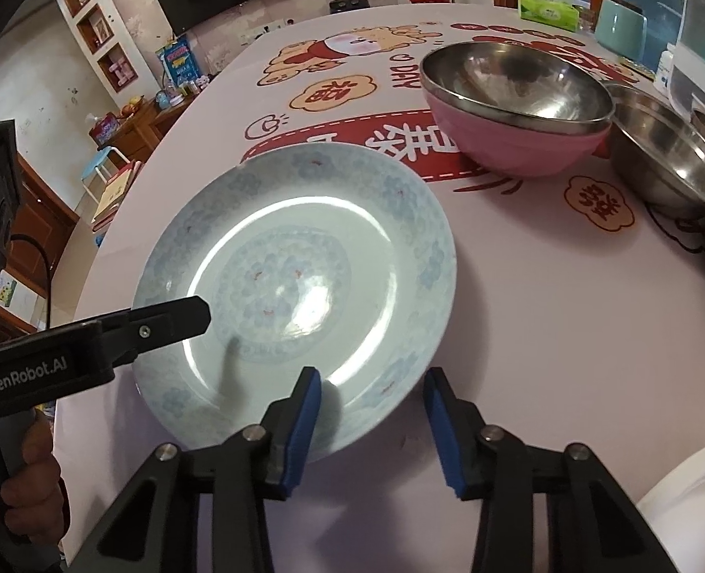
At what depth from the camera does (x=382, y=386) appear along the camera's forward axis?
0.111m

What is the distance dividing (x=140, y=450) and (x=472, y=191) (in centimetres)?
26.4

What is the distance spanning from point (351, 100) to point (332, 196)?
0.482 feet

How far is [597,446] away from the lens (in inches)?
3.51

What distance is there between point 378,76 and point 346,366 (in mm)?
301

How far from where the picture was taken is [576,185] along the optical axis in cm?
15.5

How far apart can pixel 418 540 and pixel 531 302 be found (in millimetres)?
122

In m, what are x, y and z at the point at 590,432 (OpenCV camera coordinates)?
(0.106, 0.066, 0.093)

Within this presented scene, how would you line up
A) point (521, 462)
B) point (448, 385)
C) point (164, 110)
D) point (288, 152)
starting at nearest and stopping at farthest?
point (521, 462) → point (448, 385) → point (288, 152) → point (164, 110)

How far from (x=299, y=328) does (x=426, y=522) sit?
108 millimetres

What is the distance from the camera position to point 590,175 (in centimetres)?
15.6

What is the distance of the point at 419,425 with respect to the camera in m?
0.117

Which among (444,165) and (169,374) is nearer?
(169,374)

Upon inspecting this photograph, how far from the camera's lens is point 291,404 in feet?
0.300

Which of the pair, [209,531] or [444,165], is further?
[444,165]

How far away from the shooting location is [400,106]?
0.756 ft

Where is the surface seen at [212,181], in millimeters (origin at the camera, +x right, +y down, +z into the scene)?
(-93, -69, 178)

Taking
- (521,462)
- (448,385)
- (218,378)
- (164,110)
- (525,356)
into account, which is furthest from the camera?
(164,110)

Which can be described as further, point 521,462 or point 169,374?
point 169,374

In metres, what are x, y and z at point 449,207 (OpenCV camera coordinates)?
(0.056, -0.046, 0.166)

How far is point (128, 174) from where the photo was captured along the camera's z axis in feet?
2.435

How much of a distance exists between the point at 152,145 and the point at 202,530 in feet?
7.667

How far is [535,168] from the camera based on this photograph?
13.6 cm
